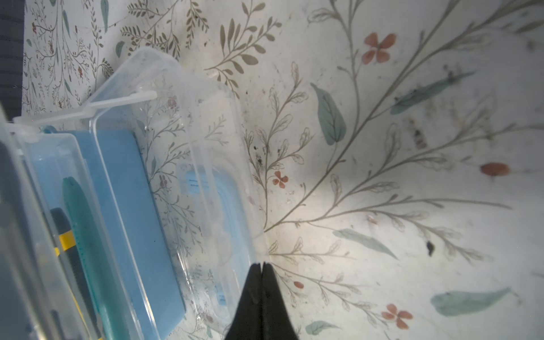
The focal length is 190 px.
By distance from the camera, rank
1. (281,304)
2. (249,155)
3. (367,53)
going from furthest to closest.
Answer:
(249,155) > (367,53) > (281,304)

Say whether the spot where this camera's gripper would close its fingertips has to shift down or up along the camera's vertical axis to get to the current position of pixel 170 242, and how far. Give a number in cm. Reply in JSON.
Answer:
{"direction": "down", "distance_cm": 4.1}

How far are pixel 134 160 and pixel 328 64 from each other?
221mm

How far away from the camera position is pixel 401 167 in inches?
3.79

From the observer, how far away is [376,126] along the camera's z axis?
0.098 m

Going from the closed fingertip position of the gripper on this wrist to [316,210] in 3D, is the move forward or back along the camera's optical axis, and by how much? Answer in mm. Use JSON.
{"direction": "forward", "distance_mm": 32}

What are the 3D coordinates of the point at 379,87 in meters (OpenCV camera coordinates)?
(0.058, -0.036, 0.094)

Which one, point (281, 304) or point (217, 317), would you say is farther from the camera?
point (217, 317)

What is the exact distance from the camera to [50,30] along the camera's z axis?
302mm

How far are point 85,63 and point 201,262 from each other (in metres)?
0.296

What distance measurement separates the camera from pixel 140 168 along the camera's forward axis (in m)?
0.225

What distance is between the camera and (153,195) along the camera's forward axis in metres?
0.239

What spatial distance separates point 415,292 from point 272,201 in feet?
0.312

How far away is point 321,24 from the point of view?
0.101 meters

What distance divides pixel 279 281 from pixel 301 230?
54 mm

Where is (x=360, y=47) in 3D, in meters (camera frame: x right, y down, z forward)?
(0.049, -0.055, 0.094)

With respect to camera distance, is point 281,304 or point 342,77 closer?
point 281,304

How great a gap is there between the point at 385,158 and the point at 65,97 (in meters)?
0.483

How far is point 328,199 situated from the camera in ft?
0.396

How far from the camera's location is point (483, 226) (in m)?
0.085

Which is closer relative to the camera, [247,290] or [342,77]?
[247,290]

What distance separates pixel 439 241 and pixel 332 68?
9.9 cm

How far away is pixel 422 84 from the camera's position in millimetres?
85

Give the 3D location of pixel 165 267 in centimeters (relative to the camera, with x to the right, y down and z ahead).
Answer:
(-12.1, 11.8, 23.6)

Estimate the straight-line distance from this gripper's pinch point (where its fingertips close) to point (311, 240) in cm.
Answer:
5.2

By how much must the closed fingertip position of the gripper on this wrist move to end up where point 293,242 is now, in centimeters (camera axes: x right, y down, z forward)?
(2.4, 0.3, 4.8)

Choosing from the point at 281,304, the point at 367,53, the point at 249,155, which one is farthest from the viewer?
the point at 249,155
